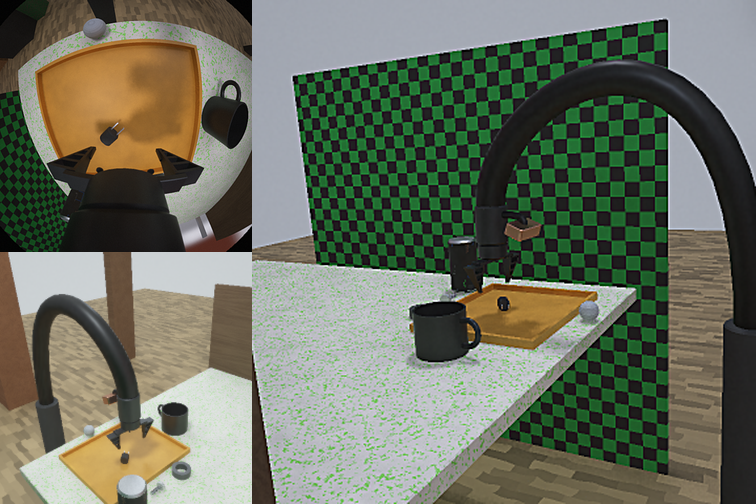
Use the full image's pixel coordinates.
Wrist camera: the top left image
Q: how far is the ball seen at (94, 28) from the tray seen at (126, 95) in real life
[millimeters] Return JSON.
A: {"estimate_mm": 120}
Q: nearer the camera? the spot at pixel (44, 173) or the ball seen at (94, 28)
Return JSON.
A: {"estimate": "ball seen at (94, 28)"}
Q: Can you tell how far the spot at pixel (56, 120) is from the camera? [millimeters] Return JSON.
A: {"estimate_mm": 168}
Q: How far away from the viewer does the charger seen at (109, 135) sit? [millimeters] Return JSON.
A: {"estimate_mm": 150}
Q: Depth-wise, the mug seen at (223, 115) or the spot at pixel (210, 87): which comes first? Return JSON.
A: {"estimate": "mug seen at (223, 115)"}
Q: Give the depth of the spot at pixel (131, 117) relative to the camera. [millimeters] Return JSON.
A: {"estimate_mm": 166}
